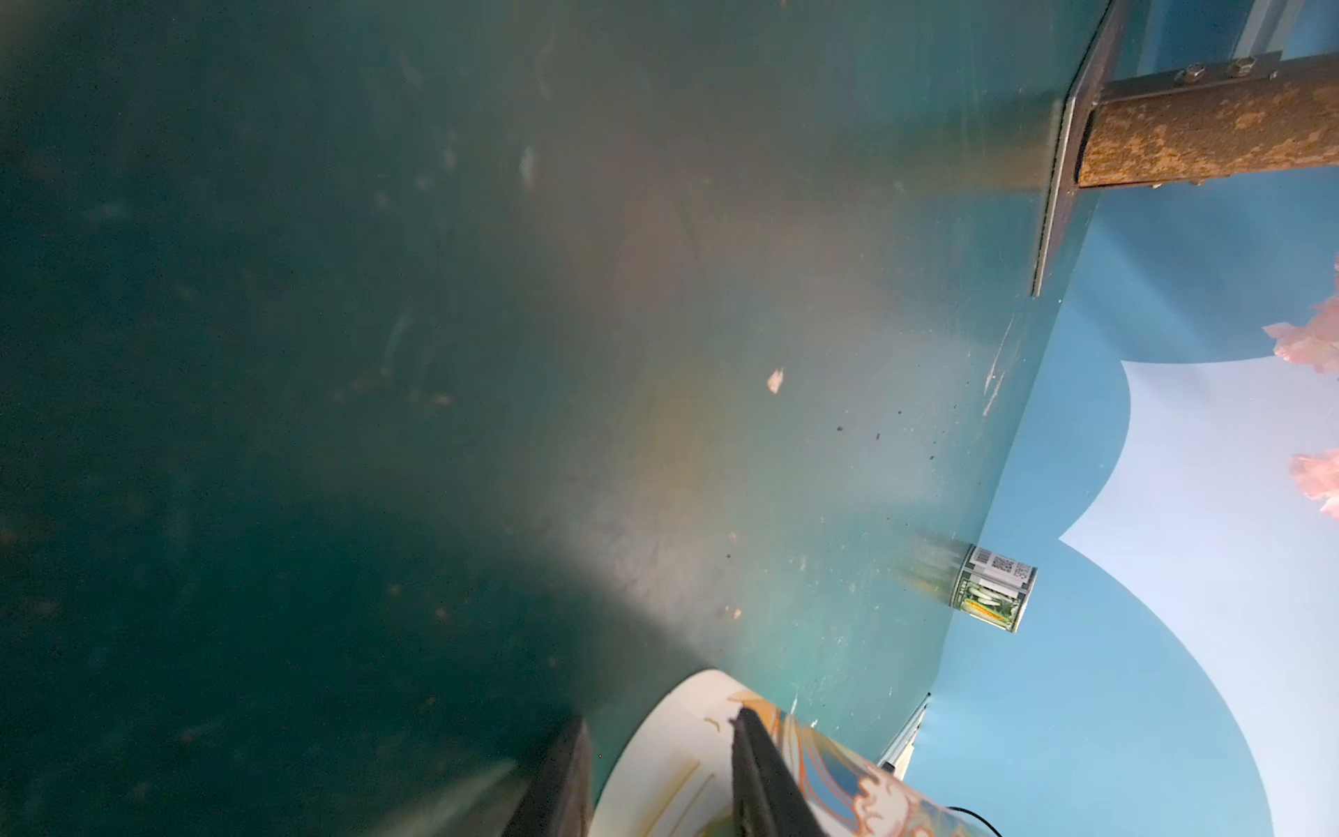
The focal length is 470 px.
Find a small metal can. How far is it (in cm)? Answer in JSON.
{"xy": [992, 588], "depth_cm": 46.7}
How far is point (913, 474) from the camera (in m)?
0.229
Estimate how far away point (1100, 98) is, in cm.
28.6
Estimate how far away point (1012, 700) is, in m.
0.519
